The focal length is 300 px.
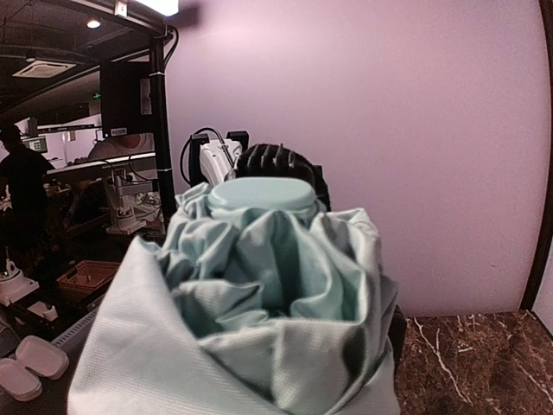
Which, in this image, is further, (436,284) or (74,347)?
(436,284)

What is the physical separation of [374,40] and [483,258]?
0.594 metres

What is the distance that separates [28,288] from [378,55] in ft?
3.948

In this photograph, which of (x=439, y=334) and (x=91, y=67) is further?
(x=91, y=67)

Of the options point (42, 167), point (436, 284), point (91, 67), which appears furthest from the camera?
point (91, 67)

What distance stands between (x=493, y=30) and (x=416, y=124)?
325mm

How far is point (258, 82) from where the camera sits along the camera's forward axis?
64.4cm

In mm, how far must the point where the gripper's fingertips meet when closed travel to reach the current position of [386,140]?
613

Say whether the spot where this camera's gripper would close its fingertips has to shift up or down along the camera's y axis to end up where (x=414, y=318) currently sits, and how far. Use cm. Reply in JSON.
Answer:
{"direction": "down", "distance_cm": 21.8}

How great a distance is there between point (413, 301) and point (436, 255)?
137mm

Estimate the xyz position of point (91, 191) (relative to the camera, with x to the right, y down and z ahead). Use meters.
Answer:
(-2.188, -0.206, 3.210)

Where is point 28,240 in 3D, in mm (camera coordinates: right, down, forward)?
(-2140, 290, 2039)

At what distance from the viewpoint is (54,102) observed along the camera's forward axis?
11.561 feet

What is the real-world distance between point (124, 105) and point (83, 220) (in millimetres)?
3129

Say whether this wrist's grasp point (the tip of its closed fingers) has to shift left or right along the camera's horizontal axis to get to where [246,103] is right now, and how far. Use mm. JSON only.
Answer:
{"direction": "left", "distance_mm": 51}

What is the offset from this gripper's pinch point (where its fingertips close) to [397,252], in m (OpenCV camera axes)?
(0.312, 0.054, 0.571)

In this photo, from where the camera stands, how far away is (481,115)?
0.534 metres

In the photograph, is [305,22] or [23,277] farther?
[23,277]

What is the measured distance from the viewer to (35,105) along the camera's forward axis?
3.607 m

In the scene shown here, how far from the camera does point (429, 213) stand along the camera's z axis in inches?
24.59

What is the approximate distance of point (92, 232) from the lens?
3341mm

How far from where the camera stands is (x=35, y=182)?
206.9 cm

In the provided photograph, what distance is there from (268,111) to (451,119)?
1.390 ft

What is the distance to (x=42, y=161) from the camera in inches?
84.69

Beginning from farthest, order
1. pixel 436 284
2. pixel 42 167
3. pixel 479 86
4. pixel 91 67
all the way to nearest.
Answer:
pixel 91 67 > pixel 42 167 > pixel 436 284 > pixel 479 86

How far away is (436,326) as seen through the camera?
590 mm

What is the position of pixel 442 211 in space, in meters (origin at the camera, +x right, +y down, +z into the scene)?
(0.410, 0.007, 0.615)
